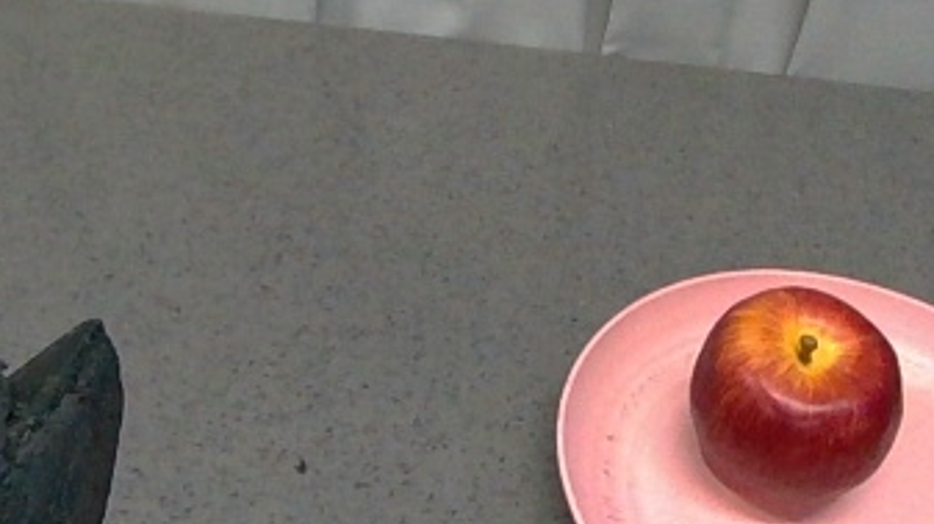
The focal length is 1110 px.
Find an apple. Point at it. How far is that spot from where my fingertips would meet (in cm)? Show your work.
Where the fingertips would meet: at (581, 361), depth ≈ 10.2 cm
Apple: at (794, 392), depth ≈ 40.2 cm
Forward = object depth - fingertip depth = 40.2 - 10.2 = 30.0 cm
Right of the fingertips ≈ 10.8 cm
Down from the fingertips ≈ 6.6 cm
Total distance = √(forward² + right² + down²) = √(30.0² + 10.8² + 6.6²) = 32.6 cm
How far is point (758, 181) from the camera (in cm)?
64.3
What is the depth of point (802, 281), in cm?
52.2
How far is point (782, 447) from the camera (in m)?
0.40
